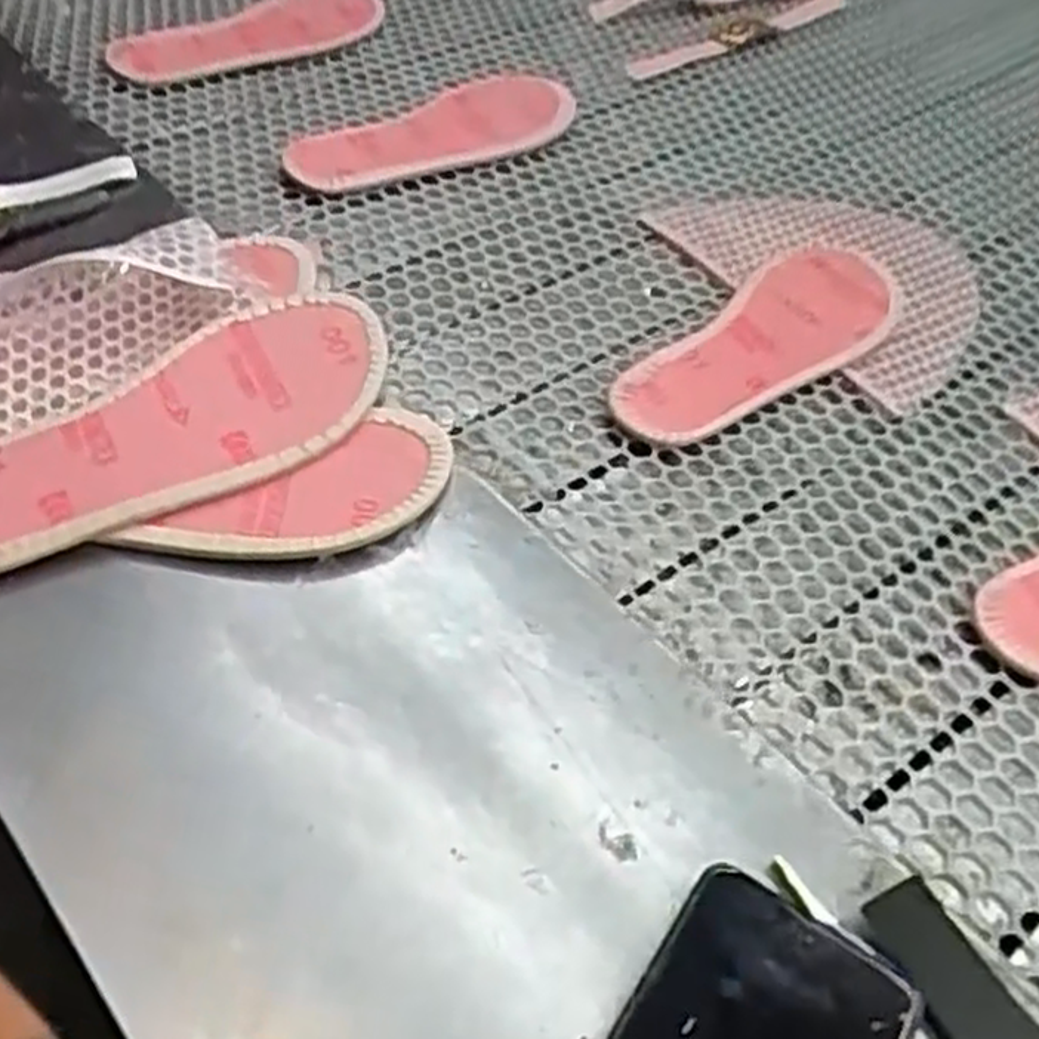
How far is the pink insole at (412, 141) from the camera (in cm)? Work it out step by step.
Opposite edges: (281, 169), (573, 95)
Actual size ~ 20.1 cm
Apparent size = sqrt((573 - 281)**2 + (169 - 95)**2) = 301 px
Focal length ~ 1080 px
Depth = focal length * actual size / apparent size = 1080 * 20.1 / 301 = 72.1 cm
